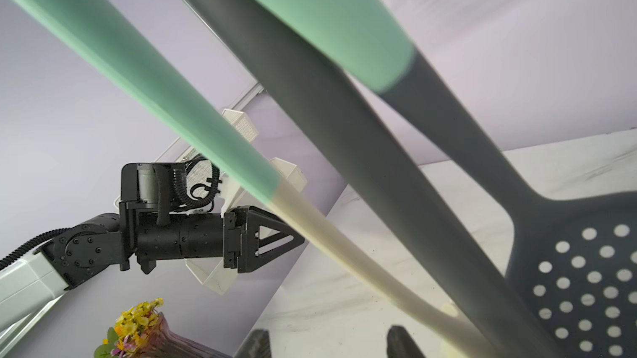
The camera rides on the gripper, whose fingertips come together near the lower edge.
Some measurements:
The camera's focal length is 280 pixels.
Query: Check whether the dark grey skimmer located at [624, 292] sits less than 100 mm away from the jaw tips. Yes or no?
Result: No.
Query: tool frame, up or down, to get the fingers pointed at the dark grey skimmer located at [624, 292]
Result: Down.
